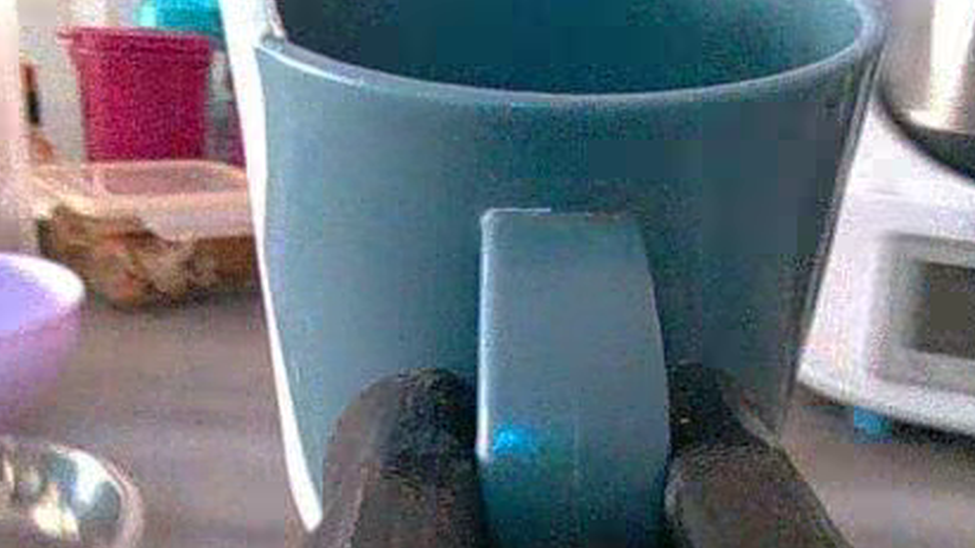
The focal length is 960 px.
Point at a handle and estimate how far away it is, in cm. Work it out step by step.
Location: (572, 451)
Opposite edges: (480, 396), (667, 396)
Size in pixels = 667 - 480 = 187 px
Real size ≈ 1.5 cm
Distance from the camera = focal length * real size / size in pixels = 960 * 1.5 / 187 = 7.7 cm
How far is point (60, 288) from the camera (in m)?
0.459
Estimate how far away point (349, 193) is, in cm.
9.9
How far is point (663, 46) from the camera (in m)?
0.156
